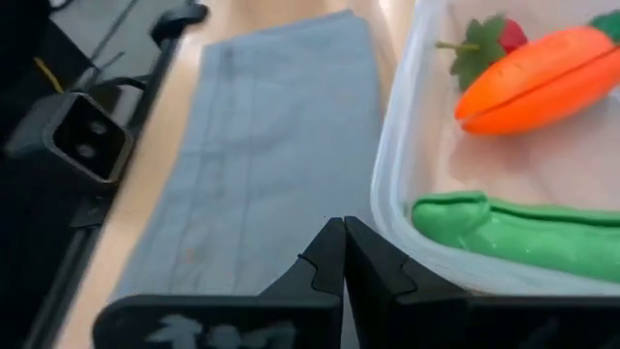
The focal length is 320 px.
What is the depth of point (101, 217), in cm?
18.0
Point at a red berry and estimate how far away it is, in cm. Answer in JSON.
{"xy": [513, 39], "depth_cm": 15.1}
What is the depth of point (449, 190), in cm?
13.8
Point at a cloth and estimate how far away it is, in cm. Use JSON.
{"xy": [276, 156], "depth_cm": 16.4}
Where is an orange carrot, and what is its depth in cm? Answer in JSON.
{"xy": [558, 74], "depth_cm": 12.7}
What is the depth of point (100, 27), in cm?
230.8
